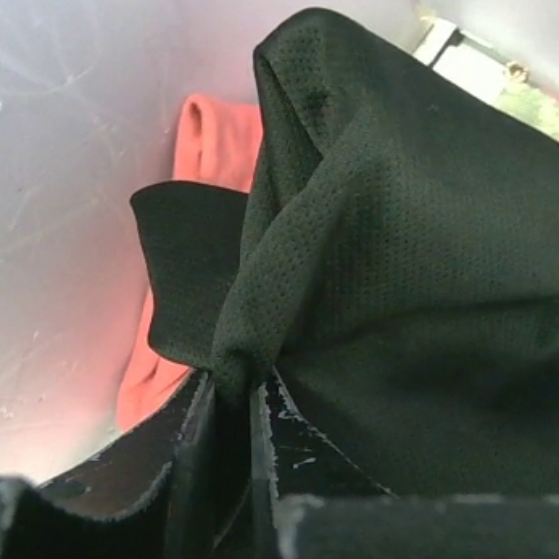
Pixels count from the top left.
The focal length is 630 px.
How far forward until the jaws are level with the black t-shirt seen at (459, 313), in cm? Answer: Roughly 4.0 cm.
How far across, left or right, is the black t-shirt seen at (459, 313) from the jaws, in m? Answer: Right by 0.066 m.
